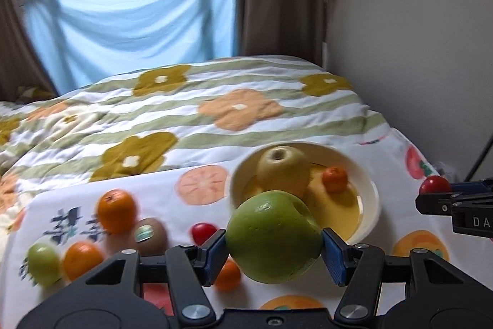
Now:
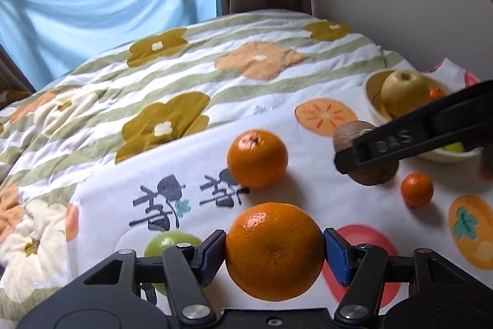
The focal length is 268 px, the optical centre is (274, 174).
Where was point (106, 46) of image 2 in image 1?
[123, 69]
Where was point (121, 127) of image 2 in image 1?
[104, 151]
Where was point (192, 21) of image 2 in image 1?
[207, 57]
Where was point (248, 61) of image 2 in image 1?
[227, 109]
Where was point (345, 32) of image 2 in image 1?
[337, 88]
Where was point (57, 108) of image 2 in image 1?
[64, 120]
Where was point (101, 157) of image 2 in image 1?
[81, 173]
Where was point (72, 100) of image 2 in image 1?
[78, 115]
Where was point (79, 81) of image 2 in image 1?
[89, 99]
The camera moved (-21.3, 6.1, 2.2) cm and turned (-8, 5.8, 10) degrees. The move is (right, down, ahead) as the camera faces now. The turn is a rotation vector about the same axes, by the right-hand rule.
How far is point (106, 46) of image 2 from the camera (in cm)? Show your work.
In image 1: (123, 69)
Lens distortion: too large to triangulate
Depth by eye ~ 112.7 cm
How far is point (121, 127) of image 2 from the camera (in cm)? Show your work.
In image 1: (104, 151)
Lens distortion: too large to triangulate
Depth by eye ~ 64.5 cm
